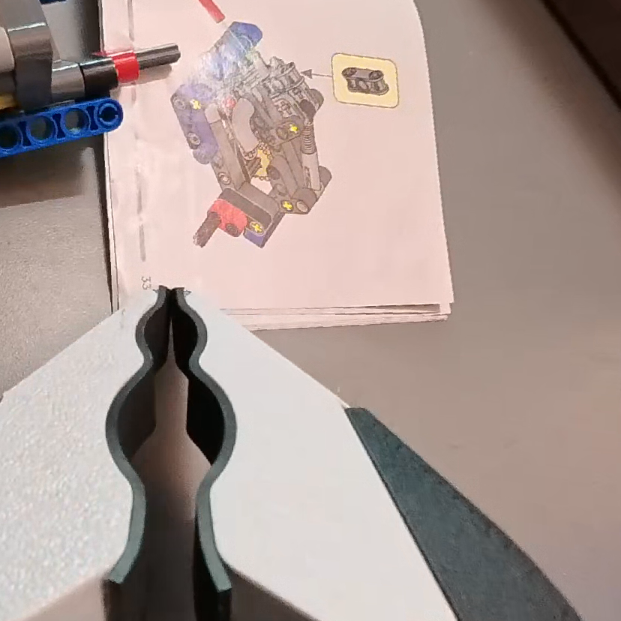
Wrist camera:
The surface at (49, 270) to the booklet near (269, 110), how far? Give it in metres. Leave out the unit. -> 0.080
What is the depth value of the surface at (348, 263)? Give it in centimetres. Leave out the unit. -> 18.5
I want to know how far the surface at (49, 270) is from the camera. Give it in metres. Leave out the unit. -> 0.139
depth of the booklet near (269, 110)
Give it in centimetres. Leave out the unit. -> 18.0
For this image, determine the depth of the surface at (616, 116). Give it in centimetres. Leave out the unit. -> 28.9
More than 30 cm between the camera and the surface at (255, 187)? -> no
